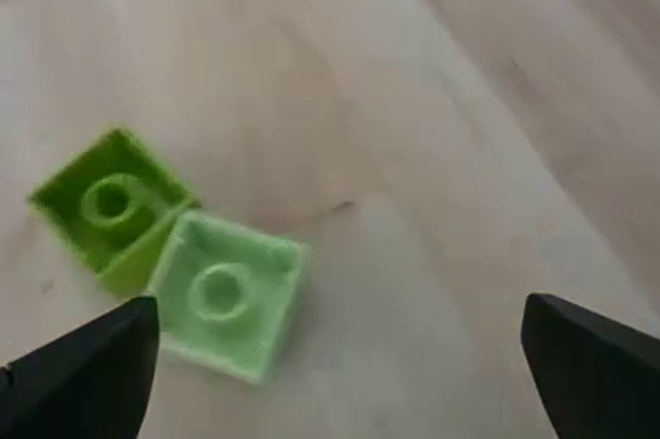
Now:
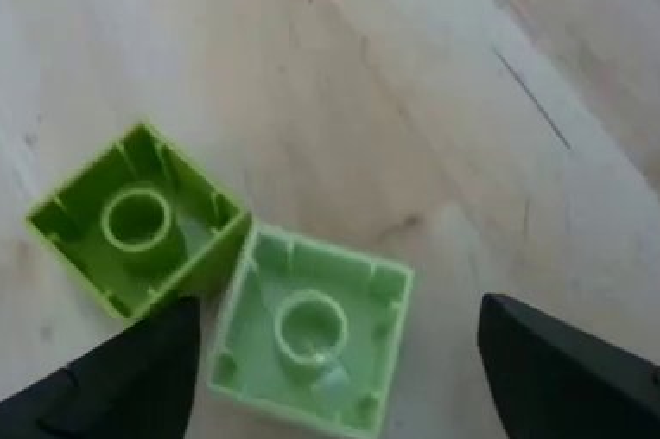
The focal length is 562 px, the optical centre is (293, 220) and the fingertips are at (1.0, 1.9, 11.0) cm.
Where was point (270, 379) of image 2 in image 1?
[194, 329]
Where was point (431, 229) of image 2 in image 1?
[361, 211]
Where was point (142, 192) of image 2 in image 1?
[113, 181]
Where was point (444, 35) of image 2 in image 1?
[388, 49]
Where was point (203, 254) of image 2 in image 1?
[157, 230]
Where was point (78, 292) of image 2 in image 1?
[70, 255]
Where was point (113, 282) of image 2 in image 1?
[93, 248]
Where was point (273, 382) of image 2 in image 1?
[196, 332]
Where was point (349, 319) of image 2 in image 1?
[251, 285]
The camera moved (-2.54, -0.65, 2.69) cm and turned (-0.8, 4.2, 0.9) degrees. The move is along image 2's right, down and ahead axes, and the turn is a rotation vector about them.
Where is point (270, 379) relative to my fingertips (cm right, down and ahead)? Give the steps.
Match in image 1: (194, 329)
Lens distortion: small
With the camera's turn undone = (194, 329) rotated by (0.8, -4.2, -0.9) degrees = (153, 324)
Shift in x = 153 − 270 = -117 px
Pixels from centre = 153 − 293 = -140 px
Depth = (focal length × move right − pixels from centre × move ahead) / shift = (562 × (-2.54) − (-140) × 2.69) / (-117) = (-1427.48 − (-376.6)) / (-117) = -1050.88 / (-117) = 9.0 cm
Right of the camera = (x − centre x) × depth / focal length = (270 − 293) × 9.0 / 562 = -0.4 cm
Down from the camera = (y − centre y) × depth / focal length = (379 − 220) × 9.0 / 562 = 2.5 cm
From the fingertips = (right, down, depth) − fingertips = (-0.4, 2.5, 9.0) − (1.0, 1.9, 11.0) = (-1.4, 0.6, -2.0) cm
Would the fingertips close on that exact spot? yes
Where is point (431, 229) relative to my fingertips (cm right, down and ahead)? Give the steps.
Match in image 1: (361, 211)
Lens distortion: small
With the camera's turn undone = (361, 211) rotated by (0.8, -4.2, -0.9) degrees = (319, 202)
Shift in x = 319 − 431 = -112 px
Pixels from centre = 319 − 293 = 26 px
Depth = (focal length × move right − pixels from centre × move ahead) / shift = (562 × (-2.54) − 26 × 2.69) / (-112) = (-1427.48 − 69.94) / (-112) = -1497.42 / (-112) = 13.4 cm
Right of the camera = (x − centre x) × depth / focal length = (431 − 293) × 13.4 / 562 = 3.3 cm
Down from the camera = (y − centre y) × depth / focal length = (229 − 220) × 13.4 / 562 = 0.2 cm
From the fingertips = (right, down, depth) − fingertips = (3.3, 0.2, 13.4) − (1.0, 1.9, 11.0) = (2.3, -1.7, 2.4) cm
Would the fingertips close on that exact spot? no
